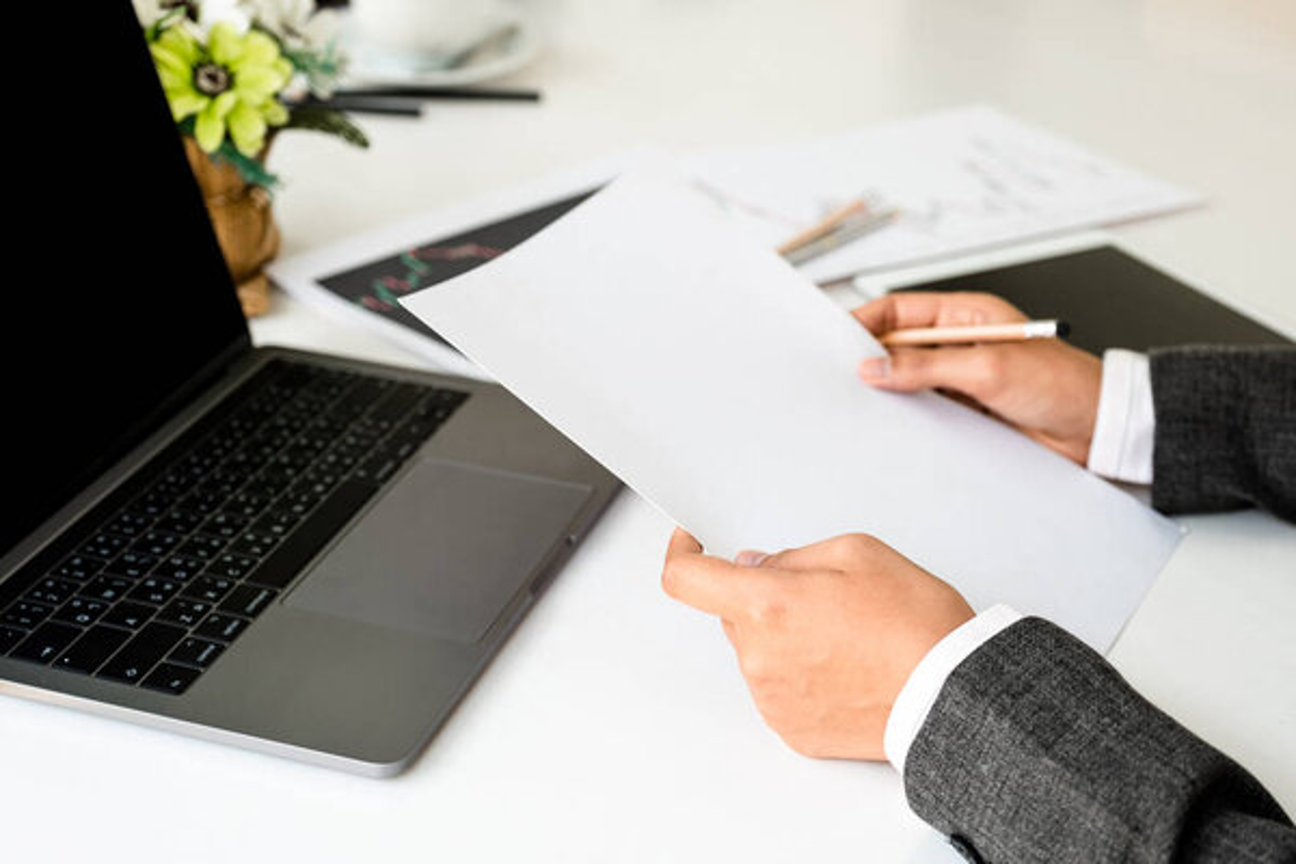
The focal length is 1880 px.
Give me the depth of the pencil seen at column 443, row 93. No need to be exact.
roughly 46 in
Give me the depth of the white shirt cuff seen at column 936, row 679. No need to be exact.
roughly 25 in
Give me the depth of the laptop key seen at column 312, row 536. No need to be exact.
roughly 29 in
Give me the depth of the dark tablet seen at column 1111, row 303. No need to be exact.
roughly 36 in
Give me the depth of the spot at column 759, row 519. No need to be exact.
roughly 27 in
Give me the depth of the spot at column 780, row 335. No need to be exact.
roughly 30 in
